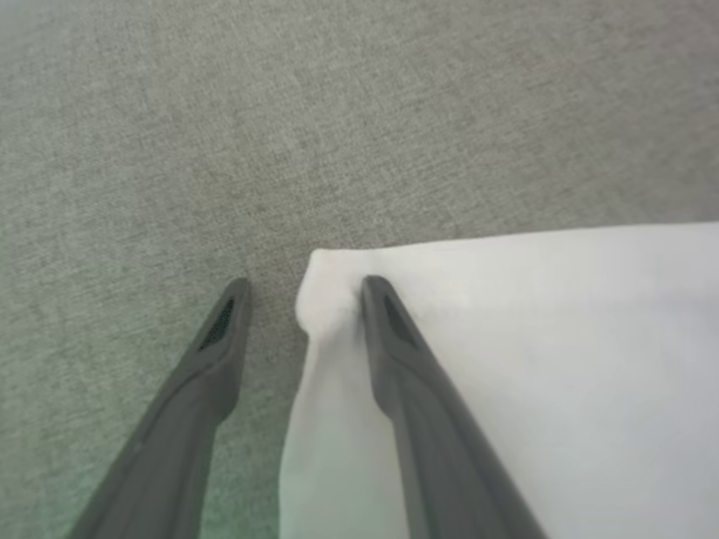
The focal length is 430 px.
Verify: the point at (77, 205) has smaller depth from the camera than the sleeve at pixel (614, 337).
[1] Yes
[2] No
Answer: [1] Yes
